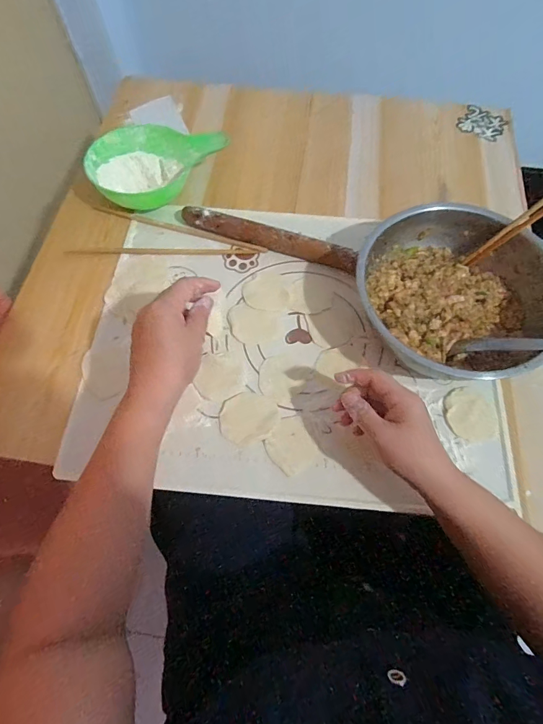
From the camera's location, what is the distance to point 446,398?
46.3 cm

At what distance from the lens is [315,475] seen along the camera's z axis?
0.427 meters

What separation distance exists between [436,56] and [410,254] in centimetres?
51.9

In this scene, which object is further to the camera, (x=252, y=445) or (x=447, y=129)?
(x=447, y=129)

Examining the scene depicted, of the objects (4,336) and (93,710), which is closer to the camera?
(93,710)

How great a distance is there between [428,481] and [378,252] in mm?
290

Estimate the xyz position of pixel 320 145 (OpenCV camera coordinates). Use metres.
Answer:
(0.080, -0.355, 0.638)

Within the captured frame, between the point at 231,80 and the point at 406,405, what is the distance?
1.038 metres

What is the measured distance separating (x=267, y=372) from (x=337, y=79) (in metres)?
0.846

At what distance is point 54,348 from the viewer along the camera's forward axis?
0.487 metres

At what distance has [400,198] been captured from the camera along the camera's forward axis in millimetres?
594

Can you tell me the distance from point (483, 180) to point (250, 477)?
0.575m

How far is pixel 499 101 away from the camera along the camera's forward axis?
0.691 meters

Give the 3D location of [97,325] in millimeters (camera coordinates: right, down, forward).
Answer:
(-225, -48, 504)

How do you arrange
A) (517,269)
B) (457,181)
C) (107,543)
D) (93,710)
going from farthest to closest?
1. (457,181)
2. (517,269)
3. (107,543)
4. (93,710)

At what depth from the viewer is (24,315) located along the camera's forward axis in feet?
1.616

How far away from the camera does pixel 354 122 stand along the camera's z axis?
26.04 inches

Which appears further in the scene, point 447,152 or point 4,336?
point 447,152

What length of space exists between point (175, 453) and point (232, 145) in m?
0.478

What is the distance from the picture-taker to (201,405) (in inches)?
17.90

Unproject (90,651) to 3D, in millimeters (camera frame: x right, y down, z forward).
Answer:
(-132, 212, 284)

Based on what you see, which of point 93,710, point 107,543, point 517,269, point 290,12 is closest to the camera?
point 93,710

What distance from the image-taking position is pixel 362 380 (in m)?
0.385
